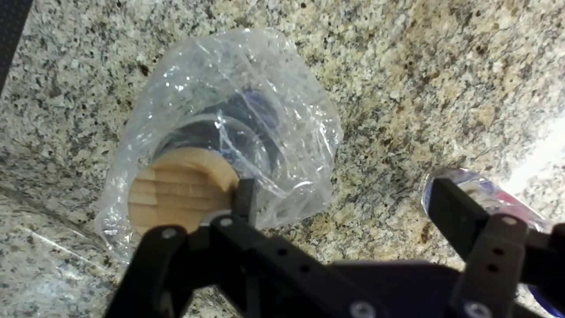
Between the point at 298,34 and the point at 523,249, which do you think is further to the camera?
the point at 298,34

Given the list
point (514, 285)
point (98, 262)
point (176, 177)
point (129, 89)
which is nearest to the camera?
point (514, 285)

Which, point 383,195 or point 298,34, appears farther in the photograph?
point 383,195

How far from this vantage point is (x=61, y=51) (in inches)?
13.52

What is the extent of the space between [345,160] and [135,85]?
247 mm

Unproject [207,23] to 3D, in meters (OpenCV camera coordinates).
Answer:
(-0.079, -0.140, 0.332)

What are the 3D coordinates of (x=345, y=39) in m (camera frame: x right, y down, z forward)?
(0.062, -0.123, 0.333)

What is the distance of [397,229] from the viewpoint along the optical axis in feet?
1.293

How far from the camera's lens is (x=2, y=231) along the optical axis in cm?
28.1

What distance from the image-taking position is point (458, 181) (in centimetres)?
32.8

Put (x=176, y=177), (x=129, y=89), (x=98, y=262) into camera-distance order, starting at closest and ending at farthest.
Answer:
(x=176, y=177), (x=98, y=262), (x=129, y=89)

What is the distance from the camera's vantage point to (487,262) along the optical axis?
0.288 feet

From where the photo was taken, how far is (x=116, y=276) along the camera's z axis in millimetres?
295

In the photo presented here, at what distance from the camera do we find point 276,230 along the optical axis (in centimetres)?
39.8

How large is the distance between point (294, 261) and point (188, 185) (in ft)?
0.236

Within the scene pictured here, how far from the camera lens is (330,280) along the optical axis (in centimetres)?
7.8

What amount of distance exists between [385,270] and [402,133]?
29.0 centimetres

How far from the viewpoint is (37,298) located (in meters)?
0.300

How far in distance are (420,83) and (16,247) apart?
1.364ft

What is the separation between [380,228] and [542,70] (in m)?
0.238

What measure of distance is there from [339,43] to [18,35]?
33.7 centimetres

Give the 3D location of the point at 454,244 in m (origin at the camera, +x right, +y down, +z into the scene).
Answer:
(0.072, 0.036, 0.138)

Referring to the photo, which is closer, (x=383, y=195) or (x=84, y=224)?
(x=84, y=224)
